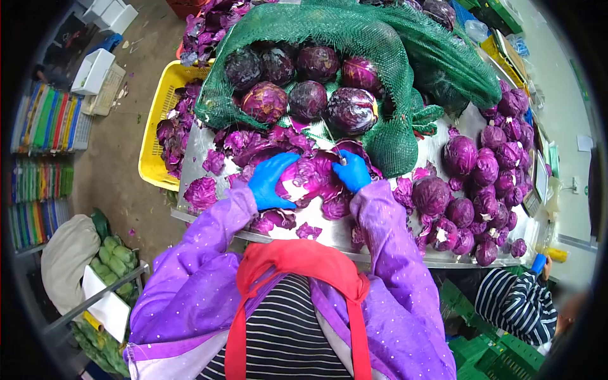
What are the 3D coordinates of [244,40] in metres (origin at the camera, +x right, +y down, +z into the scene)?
(-0.121, -0.298, 0.286)

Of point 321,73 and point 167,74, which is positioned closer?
point 321,73

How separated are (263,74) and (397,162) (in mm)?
395

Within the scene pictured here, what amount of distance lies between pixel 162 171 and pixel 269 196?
29.14 inches

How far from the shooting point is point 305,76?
0.448m

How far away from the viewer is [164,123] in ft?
2.452

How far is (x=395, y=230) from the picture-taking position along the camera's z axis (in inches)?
13.39

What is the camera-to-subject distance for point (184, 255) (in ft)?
0.812

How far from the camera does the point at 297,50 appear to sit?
1.381 feet

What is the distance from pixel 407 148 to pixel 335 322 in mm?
383

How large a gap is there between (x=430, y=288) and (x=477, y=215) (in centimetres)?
38.6

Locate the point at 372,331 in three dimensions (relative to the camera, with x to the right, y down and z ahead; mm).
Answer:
(79, 165, 177)

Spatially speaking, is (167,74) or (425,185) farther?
(167,74)

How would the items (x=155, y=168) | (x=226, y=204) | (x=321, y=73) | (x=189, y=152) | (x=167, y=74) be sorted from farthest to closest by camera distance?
(x=155, y=168) > (x=167, y=74) > (x=189, y=152) > (x=321, y=73) > (x=226, y=204)

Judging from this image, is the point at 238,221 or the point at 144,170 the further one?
the point at 144,170

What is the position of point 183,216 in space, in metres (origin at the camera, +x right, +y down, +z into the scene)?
(-0.337, 0.067, 0.458)

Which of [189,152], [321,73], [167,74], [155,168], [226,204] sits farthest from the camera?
[155,168]

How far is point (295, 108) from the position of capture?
1.462 ft

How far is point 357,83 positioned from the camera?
42.3 cm

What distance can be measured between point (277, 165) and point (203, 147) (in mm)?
246

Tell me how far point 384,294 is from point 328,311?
0.292 ft

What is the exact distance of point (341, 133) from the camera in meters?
0.495

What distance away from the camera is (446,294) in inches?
50.94
